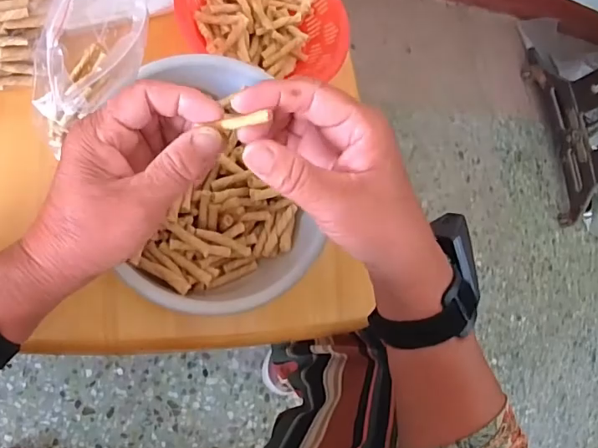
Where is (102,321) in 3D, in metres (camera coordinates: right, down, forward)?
(-0.150, 0.078, 0.375)

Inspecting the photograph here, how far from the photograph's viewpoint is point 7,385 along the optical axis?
693mm

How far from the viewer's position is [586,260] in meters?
1.236

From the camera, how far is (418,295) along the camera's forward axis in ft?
0.993

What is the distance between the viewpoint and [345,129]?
0.927ft

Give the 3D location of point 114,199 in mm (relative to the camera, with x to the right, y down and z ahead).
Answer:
(-94, -12, 251)

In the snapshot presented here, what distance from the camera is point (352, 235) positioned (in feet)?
0.926

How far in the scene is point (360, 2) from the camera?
1.037m

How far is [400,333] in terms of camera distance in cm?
32.9

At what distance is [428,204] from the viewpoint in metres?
1.041

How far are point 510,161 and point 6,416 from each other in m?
1.168

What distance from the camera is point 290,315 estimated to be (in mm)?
440

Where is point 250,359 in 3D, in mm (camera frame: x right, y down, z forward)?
(-75, 232, 857)
